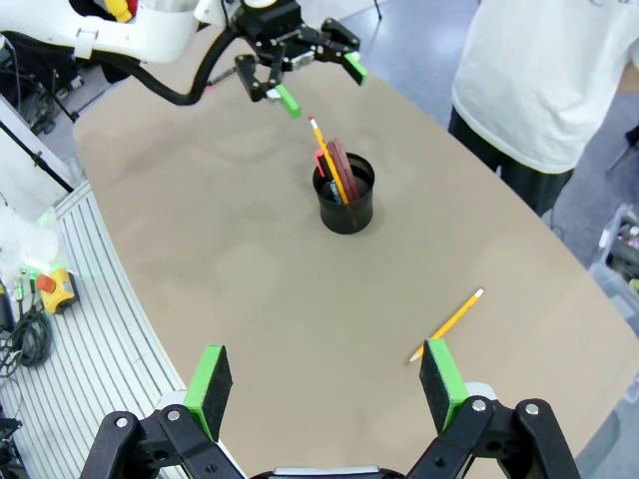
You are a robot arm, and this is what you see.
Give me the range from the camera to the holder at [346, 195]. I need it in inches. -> 20.1 in
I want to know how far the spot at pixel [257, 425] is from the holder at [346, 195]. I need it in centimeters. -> 35.0 cm
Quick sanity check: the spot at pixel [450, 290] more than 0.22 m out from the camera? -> Yes
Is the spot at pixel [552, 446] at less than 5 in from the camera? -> Yes
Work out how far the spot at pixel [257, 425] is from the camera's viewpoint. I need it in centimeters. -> 46.0 cm
